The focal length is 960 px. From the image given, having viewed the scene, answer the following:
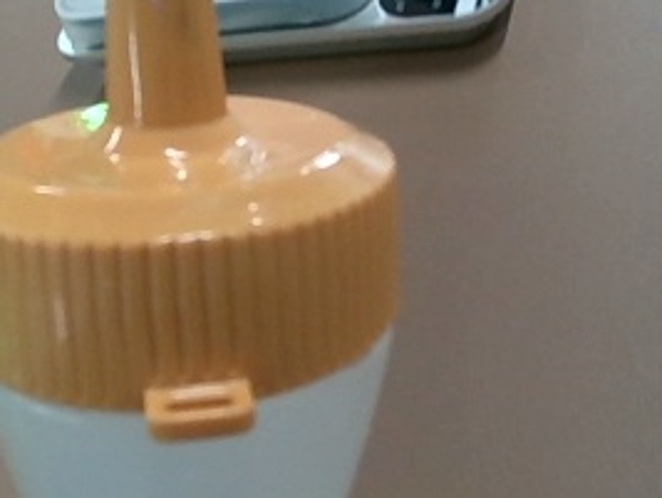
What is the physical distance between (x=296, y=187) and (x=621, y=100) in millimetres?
257

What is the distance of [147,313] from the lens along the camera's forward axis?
8.9cm

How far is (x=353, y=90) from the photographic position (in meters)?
0.372

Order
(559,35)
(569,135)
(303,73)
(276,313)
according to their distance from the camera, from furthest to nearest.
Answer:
(303,73) > (559,35) > (569,135) > (276,313)

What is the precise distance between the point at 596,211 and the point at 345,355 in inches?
8.41

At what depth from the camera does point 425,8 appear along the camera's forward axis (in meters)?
0.362

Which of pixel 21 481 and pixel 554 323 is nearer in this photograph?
pixel 21 481

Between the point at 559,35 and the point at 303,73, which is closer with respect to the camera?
the point at 559,35

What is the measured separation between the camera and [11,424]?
0.099m

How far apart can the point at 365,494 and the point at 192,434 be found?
0.167 m

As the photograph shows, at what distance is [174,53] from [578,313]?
0.643 feet

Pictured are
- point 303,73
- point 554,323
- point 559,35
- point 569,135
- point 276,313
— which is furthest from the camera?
point 303,73

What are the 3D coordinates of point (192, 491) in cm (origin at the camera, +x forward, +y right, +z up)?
(9.8, -1.4, -2.5)

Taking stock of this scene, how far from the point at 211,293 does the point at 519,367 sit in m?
0.188

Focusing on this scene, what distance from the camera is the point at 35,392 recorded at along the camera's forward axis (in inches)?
3.67

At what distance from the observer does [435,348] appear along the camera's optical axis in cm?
27.7

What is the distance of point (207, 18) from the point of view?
10.2 cm

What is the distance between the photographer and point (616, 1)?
36.7 cm

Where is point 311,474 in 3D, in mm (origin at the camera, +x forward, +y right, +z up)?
(105, -2, -25)

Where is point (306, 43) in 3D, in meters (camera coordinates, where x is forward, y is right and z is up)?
(0.380, -0.010, 0.081)

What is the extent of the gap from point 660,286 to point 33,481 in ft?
0.686

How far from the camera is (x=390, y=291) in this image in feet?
0.346

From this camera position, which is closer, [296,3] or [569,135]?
[569,135]
